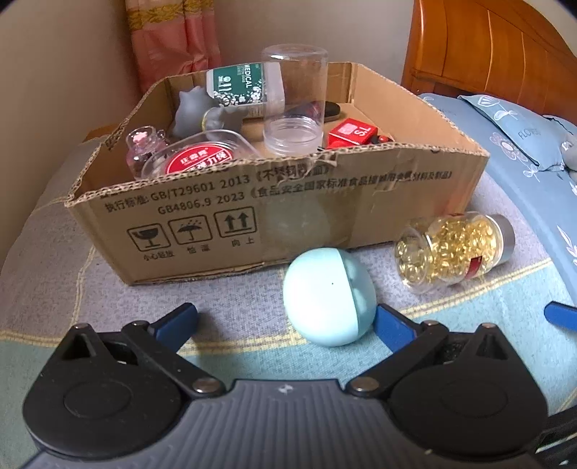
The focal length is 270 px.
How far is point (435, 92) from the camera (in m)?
0.77
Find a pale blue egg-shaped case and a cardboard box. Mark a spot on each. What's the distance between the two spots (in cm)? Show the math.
Pale blue egg-shaped case: pixel (328, 296), depth ~ 13.0 cm
Cardboard box: pixel (252, 216), depth ~ 13.3 cm
Gap across the image ~ 5.5 cm
Depth gap = 13.3 - 13.0 = 0.3 cm
Total distance = sqrt(gap across the image**2 + depth gap**2) = sqrt(5.5**2 + 0.3**2) = 5.5 cm
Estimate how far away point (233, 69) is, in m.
0.25
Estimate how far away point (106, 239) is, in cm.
12.1
